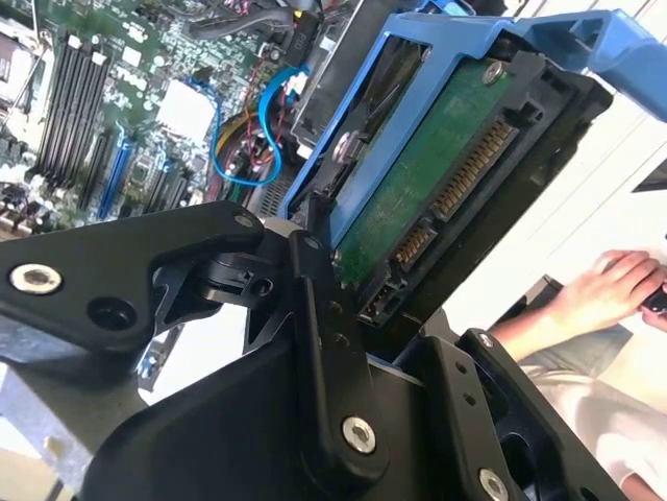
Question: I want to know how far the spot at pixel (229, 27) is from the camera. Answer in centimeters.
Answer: 19.4 centimeters.

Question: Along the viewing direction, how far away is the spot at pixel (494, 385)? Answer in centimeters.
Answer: 11.0 centimeters.

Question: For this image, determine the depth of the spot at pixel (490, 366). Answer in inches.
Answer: 4.4 inches.

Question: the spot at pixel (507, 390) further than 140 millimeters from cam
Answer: No.

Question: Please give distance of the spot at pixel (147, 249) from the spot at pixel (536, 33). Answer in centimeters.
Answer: 10.0 centimeters.

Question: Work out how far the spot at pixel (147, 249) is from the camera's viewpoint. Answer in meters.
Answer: 0.081 meters.

